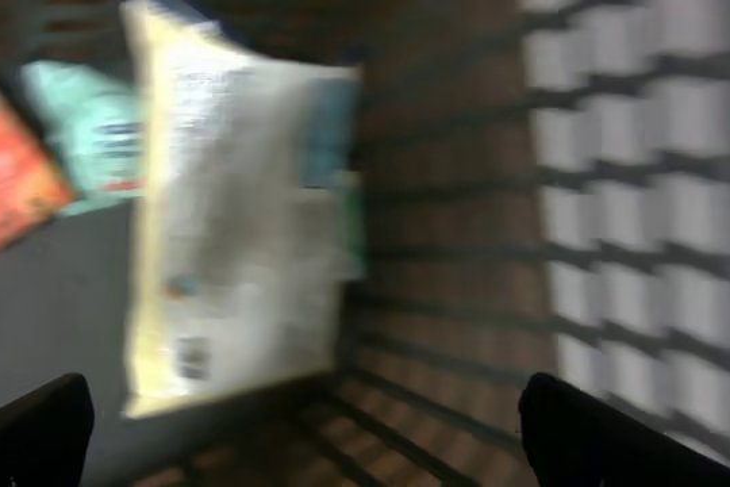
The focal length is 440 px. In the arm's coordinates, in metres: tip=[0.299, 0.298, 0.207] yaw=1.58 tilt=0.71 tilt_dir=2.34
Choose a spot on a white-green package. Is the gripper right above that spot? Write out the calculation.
White-green package: at (84, 102)
Spot straight below the gripper: (129, 302)
Error right in the image ≈ -0.028 m
Error up in the image ≈ 0.103 m
Image right, in the arm's axes = (cos(yaw), sin(yaw)) = (cos(1.58), sin(1.58)) = (-0.009, 1.000)
Image up, in the arm's axes = (-sin(yaw), cos(yaw)) = (-1.000, -0.009)
Move = error right × image right + error up × image up = -0.028 × (-0.009, 1.000) + 0.103 × (-1.000, -0.009) = (-0.103, -0.029) m
Target = tip + move = (0.299, 0.298) + (-0.103, -0.029) = (0.196, 0.269) m
Length of the move = √((-0.103)² + (-0.029)²) = 0.107 m
Lined up (within 0.02 m)? 0.107 ≥ 0.02, so no
